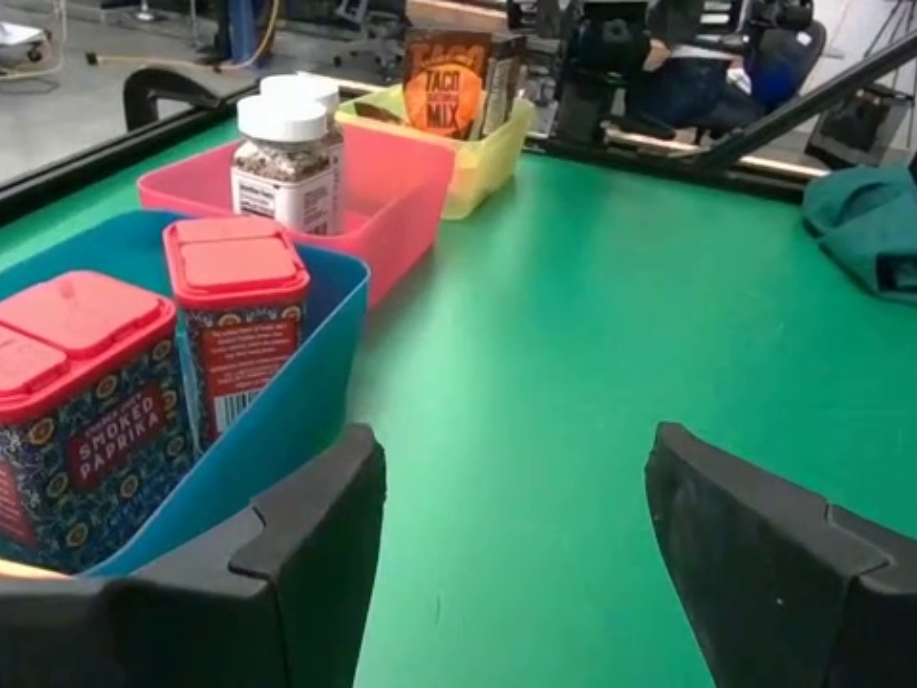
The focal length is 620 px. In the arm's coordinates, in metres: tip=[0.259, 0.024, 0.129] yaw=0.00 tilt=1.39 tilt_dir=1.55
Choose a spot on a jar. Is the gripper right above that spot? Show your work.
Jar: at (283, 182)
Spot straight below the gripper: below the picture
Gap right in the picture ~ -0.102 m
Gap up in the picture ~ 0.254 m
Picture right, in the arm's axes = (cos(yaw), sin(yaw)) = (cos(0.00), sin(0.00)) = (1.000, 0.000)
Picture up, in the arm's axes = (-sin(yaw), cos(yaw)) = (0.000, 1.000)
Move = gap right * picture right + gap up * picture up = -0.102 * (1.000, 0.000) + 0.254 * (0.000, 1.000) = (-0.102, 0.254) m
New position = tip + move = (0.259, 0.024) + (-0.102, 0.254) = (0.157, 0.278) m
Distance to move = sqrt((-0.102)**2 + 0.254**2) = 0.274 m
Lined up (within 0.02 m)? 0.274 >= 0.02, so no
